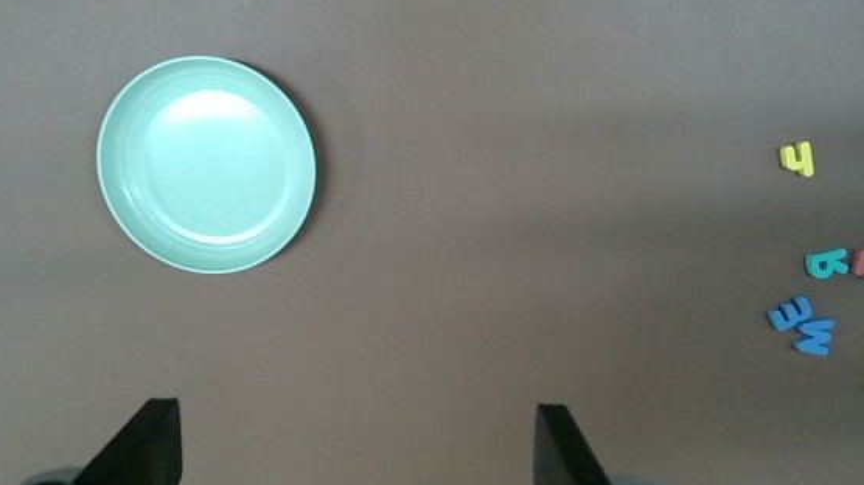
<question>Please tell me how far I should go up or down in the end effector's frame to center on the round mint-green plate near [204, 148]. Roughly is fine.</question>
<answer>The round mint-green plate is 80 mm up.</answer>
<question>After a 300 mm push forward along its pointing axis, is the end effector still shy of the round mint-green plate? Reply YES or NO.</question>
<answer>YES.</answer>
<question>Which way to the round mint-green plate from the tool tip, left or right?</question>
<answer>Left, that's it.</answer>
